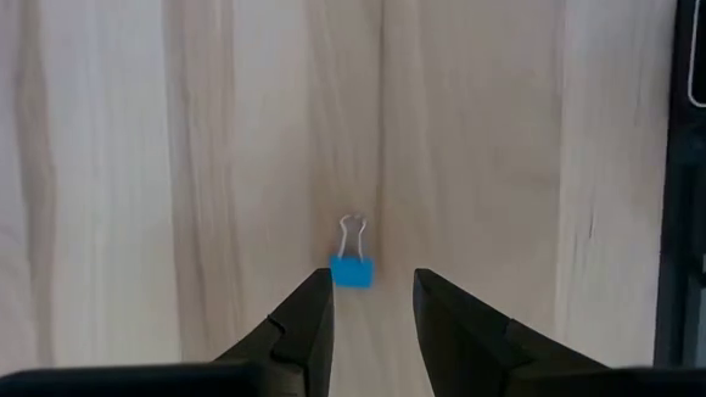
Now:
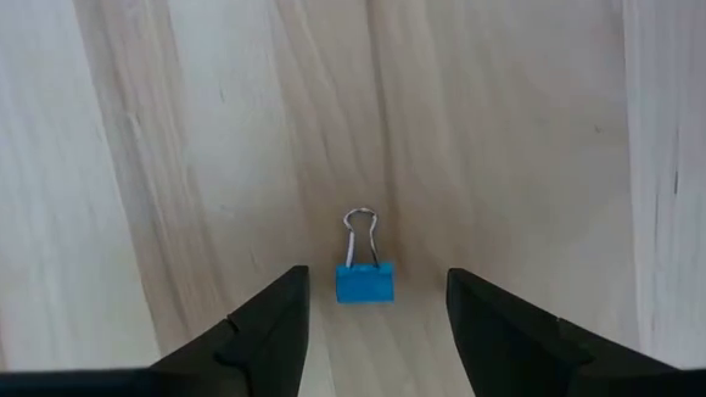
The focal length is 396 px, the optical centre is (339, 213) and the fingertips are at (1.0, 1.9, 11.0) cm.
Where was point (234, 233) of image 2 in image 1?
[257, 227]
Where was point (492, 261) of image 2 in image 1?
[448, 262]
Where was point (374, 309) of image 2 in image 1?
[353, 293]
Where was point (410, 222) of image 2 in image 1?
[390, 230]
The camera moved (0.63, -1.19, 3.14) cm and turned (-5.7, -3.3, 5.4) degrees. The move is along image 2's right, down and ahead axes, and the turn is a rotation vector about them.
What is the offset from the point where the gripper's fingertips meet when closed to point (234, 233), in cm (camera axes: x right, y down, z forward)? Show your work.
In image 1: (257, 227)
Lens distortion: small
Without the rotation = (257, 227) rotated by (5.7, 3.3, -5.4) degrees = (280, 194)
Shift in x = 280 - 234 = 46 px
Pixels from centre = 280 - 339 = -59 px
Depth = (focal length * move right - pixels from centre * move ahead) / shift = (396 * 0.63 - (-59) * 3.14) / 46 = (249.48 - (-185.26)) / 46 = 434.74 / 46 = 9.5 cm
Right of the camera = (x - centre x) * depth / focal length = (234 - 339) * 9.5 / 396 = -2.5 cm
Down from the camera = (y - centre y) * depth / focal length = (233 - 213) * 9.5 / 396 = 0.5 cm
Offset = (right, down, depth) - fingertips = (-2.5, 0.5, 9.5) - (1.0, 1.9, 11.0) = (-3.5, -1.4, -1.5) cm
If I closed now, would that point be between the fingertips? no
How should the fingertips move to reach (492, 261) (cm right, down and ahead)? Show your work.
In image 1: (448, 262)
Lens distortion: small
Without the rotation = (448, 262) rotated by (5.7, 3.3, -5.4) degrees = (475, 211)
Shift in y = 211 - 261 = -50 px
Pixels from centre = 211 - 213 = -2 px
Depth = (focal length * move down - pixels from centre * move ahead) / shift = (396 * (-1.19) - (-2) * 3.14) / (-50) = (-471.24 - (-6.28)) / (-50) = -464.96 / (-50) = 9.3 cm
Right of the camera = (x - centre x) * depth / focal length = (492 - 339) * 9.3 / 396 = 3.6 cm
Down from the camera = (y - centre y) * depth / focal length = (261 - 213) * 9.3 / 396 = 1.1 cm
Offset = (right, down, depth) - fingertips = (3.6, 1.1, 9.3) - (1.0, 1.9, 11.0) = (2.6, -0.8, -1.7) cm
If I closed now, would that point be between the fingertips? maybe
